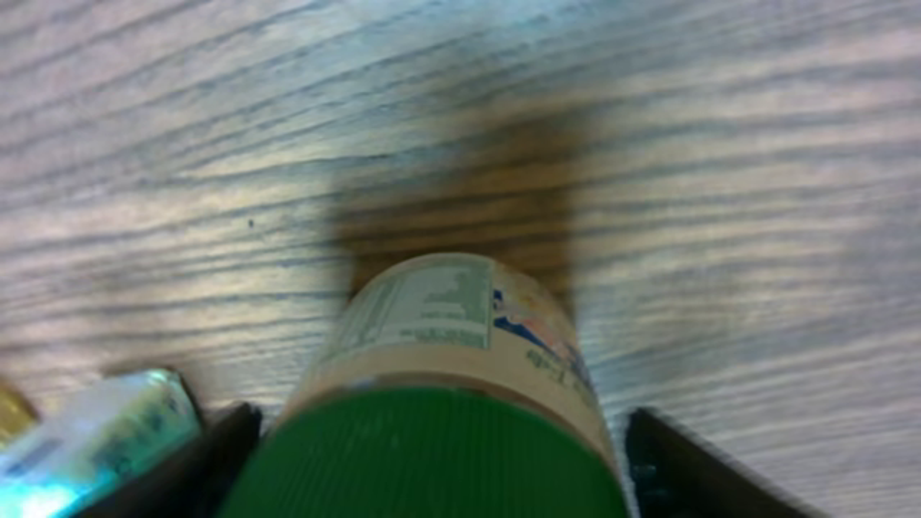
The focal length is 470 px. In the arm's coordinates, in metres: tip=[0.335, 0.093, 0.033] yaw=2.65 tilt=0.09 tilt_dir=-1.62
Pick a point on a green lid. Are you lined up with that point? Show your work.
Green lid: at (397, 452)
Spot straight below the gripper: (462, 331)
Gap right in the picture ≈ -0.006 m
Gap up in the picture ≈ 0.022 m (as if seen from straight overhead; perspective puts the point's pixel below the landing spot)
Picture right, in the arm's axes = (cos(yaw), sin(yaw)) = (cos(2.65), sin(2.65)) = (-0.882, 0.472)
Picture up, in the arm's axes = (-sin(yaw), cos(yaw)) = (-0.472, -0.882)
Move = gap right * picture right + gap up * picture up = -0.006 * (-0.882, 0.472) + 0.022 * (-0.472, -0.882) = (-0.005, -0.022) m
Target = tip + move = (0.335, 0.093) + (-0.005, -0.022) = (0.330, 0.071) m
Length of the move = sqrt((-0.005)^2 + (-0.022)^2) = 0.023 m
Lined up (within 0.02 m)? 0.023 >= 0.02, so no
